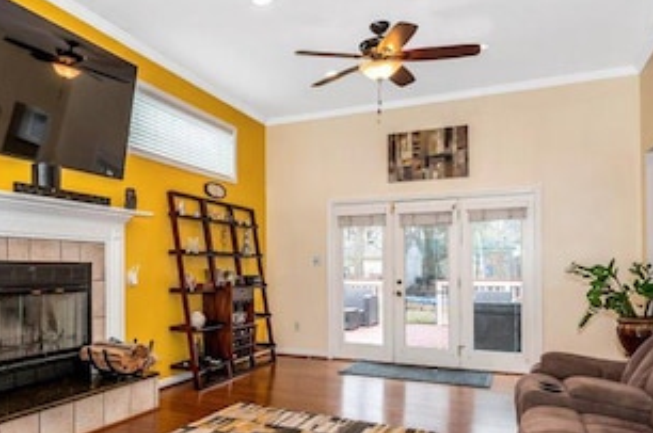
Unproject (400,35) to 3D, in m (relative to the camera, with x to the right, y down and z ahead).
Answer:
(0.43, -1.17, 4.22)

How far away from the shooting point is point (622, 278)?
6.67m

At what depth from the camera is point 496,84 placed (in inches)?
281

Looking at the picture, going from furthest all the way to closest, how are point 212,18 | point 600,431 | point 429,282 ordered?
point 429,282, point 212,18, point 600,431

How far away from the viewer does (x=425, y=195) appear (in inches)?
289

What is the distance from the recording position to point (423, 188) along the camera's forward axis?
290 inches

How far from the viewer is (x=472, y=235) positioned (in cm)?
719

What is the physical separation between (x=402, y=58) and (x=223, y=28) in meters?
1.57

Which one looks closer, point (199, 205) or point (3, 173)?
point (3, 173)

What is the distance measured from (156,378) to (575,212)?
4.68 meters

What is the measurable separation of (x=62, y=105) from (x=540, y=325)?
5344 mm

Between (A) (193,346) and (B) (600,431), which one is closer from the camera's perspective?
(B) (600,431)

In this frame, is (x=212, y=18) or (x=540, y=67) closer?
(x=212, y=18)

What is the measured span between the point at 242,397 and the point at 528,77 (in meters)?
4.52

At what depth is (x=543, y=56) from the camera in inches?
251

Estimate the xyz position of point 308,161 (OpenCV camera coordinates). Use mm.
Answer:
(-294, -693, 7878)

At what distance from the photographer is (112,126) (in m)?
4.62

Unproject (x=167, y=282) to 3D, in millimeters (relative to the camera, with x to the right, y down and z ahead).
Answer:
(-1561, 644, 5587)

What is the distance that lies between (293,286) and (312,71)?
2805 millimetres

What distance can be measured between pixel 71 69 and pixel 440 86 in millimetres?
4194

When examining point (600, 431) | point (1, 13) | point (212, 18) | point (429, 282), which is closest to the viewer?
point (600, 431)

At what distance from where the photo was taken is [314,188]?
7.81m

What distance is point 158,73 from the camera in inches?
219
